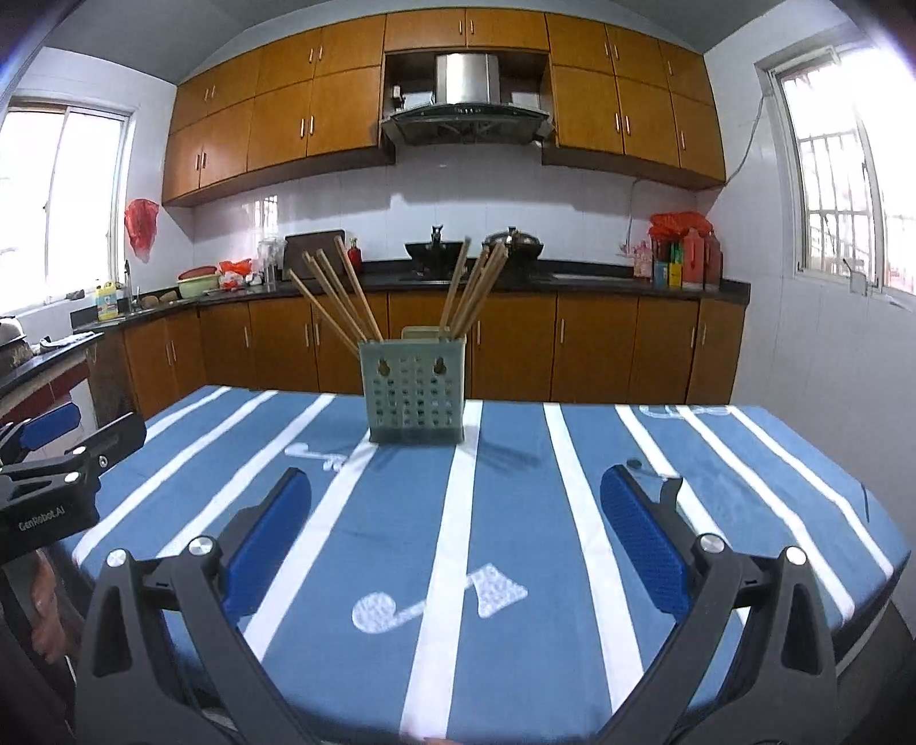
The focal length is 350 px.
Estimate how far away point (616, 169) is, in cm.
169.8
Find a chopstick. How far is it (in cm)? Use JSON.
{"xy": [376, 332], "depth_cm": 42.1}
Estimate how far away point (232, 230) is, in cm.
195.9
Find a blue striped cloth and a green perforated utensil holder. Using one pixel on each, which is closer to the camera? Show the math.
Blue striped cloth: at (462, 593), depth: about 23.6 cm
Green perforated utensil holder: at (415, 373), depth: about 43.1 cm
Depths: 23.6 < 43.1
Answer: blue striped cloth
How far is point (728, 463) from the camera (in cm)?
37.4
